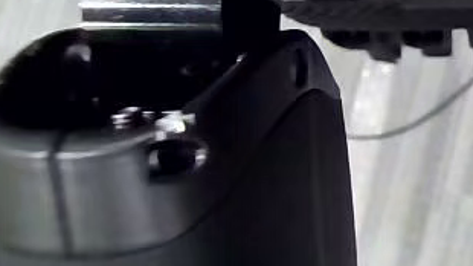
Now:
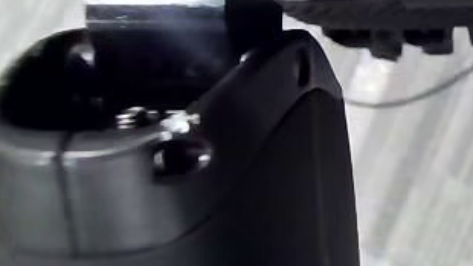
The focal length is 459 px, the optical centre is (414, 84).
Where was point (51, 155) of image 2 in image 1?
on the gripper
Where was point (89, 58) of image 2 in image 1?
on the gripper
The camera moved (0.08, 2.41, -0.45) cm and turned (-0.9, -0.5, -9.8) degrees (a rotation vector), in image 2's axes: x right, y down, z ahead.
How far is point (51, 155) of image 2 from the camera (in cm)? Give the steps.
In image 1: it moves with the camera, so can't triangulate
Estimated depth: about 4.3 cm
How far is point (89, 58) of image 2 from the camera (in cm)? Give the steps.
In image 1: it moves with the camera, so can't triangulate
Estimated depth: about 5.9 cm
